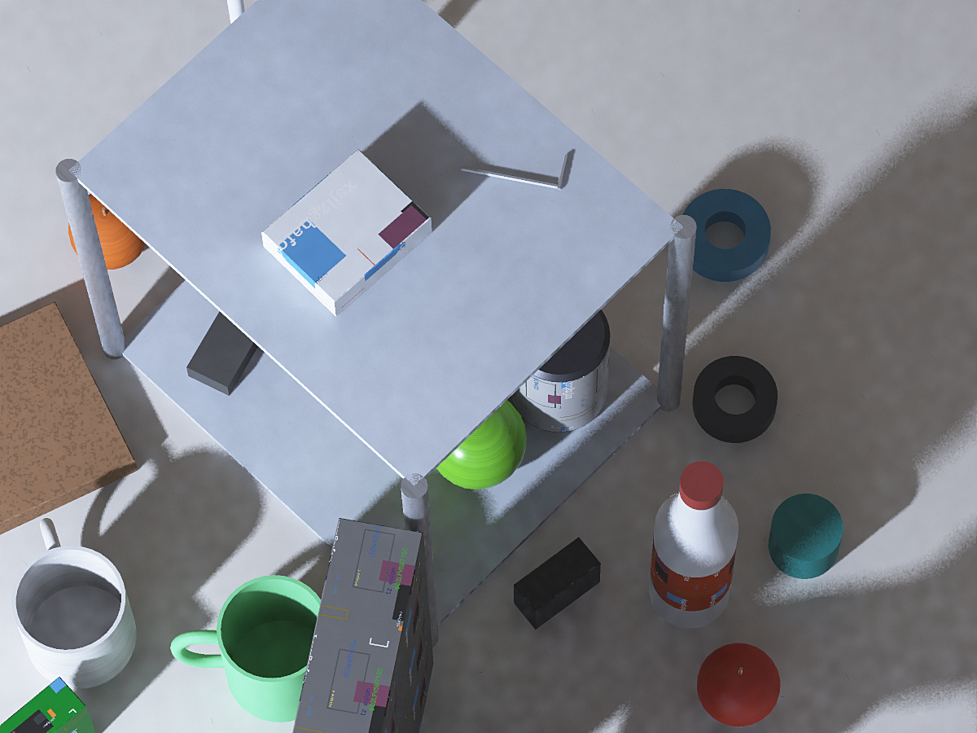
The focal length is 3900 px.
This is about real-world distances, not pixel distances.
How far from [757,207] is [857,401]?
0.563 feet

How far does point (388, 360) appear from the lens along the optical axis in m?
2.630

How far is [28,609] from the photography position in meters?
2.877

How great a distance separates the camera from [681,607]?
2.853 m

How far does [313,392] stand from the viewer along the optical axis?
2.622m

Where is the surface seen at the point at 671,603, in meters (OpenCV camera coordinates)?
(0.134, 0.174, 2.855)

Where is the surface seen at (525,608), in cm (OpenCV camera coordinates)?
(2.7, 17.9, 287.8)

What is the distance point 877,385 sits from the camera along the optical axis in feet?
9.729

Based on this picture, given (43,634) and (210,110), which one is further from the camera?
(43,634)

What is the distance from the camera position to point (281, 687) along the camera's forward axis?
9.163 ft

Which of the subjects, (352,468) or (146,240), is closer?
(146,240)

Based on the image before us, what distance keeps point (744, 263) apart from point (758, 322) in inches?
1.84

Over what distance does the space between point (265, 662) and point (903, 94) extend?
677 millimetres

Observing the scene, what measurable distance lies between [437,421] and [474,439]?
26.3cm

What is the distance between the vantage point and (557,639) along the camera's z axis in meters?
2.891

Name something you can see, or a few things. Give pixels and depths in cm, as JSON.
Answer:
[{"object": "block", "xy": [221, 356], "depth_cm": 295.4}, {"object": "bottle", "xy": [694, 550], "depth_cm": 275.2}]

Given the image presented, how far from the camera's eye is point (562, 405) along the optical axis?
9.486 feet
